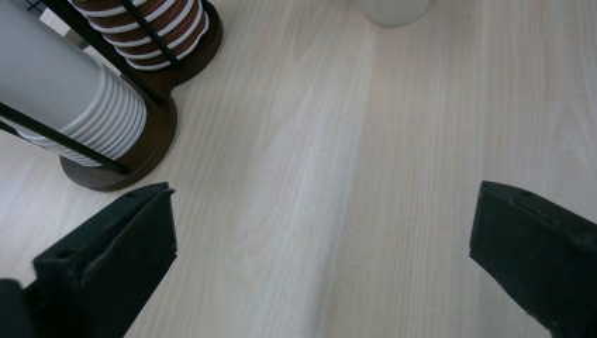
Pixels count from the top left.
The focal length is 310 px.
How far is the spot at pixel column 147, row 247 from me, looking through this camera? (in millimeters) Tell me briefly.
73 millimetres or so.
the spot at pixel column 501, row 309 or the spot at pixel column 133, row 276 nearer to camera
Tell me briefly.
It looks like the spot at pixel column 133, row 276 is nearer.
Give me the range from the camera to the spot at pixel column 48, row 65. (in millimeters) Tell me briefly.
It's 180 millimetres away.
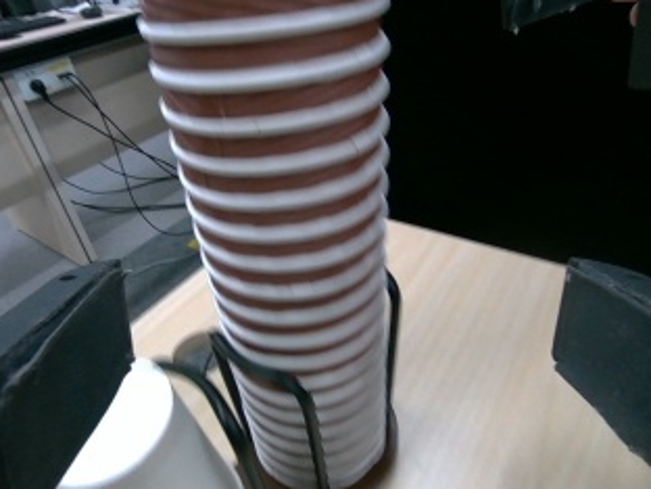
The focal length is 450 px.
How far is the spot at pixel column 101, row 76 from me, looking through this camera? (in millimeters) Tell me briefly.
1358 millimetres or so.
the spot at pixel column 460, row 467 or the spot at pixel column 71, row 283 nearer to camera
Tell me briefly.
It looks like the spot at pixel column 71, row 283 is nearer.
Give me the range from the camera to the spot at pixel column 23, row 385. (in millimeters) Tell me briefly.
It's 59 millimetres away.
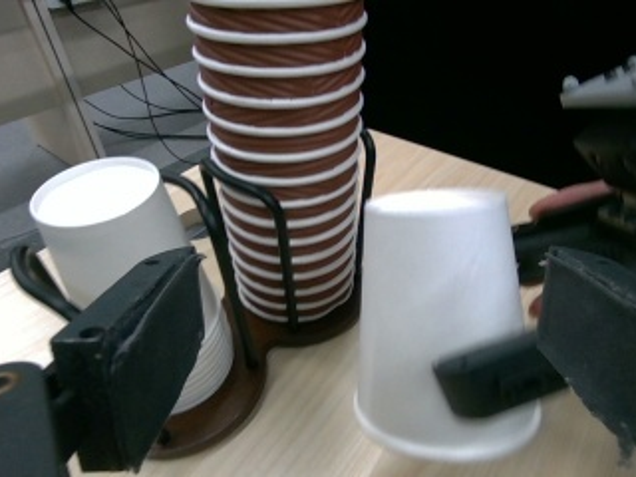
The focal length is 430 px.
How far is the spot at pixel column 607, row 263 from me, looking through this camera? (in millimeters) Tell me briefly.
83 millimetres or so.
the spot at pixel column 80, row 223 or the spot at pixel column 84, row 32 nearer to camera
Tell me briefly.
It looks like the spot at pixel column 80, row 223 is nearer.
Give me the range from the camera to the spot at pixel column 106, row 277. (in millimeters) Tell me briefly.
It's 190 millimetres away.
